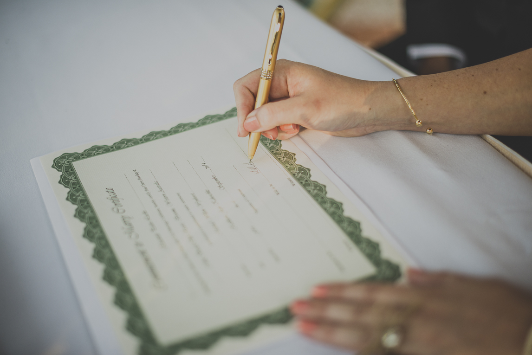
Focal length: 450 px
Question: wondering how long the pen clip is
Answer in metres. Roughly is fine. Format: JSON
Answer: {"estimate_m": 0.04}

Question: From this photo, how wide is the pen barrel at pixel (268, 72), in metres? Roughly is fine. Format: JSON
Answer: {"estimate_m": 0.01}

Question: Actual length of the pen barrel at pixel (268, 72), please. Answer in metres. Roughly is fine. Format: JSON
Answer: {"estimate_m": 0.13}

Question: Estimate the distance from the camera to the gold bracelet at pixel (411, 109). Answer in metres. Roughly is fine. Format: JSON
Answer: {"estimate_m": 0.39}

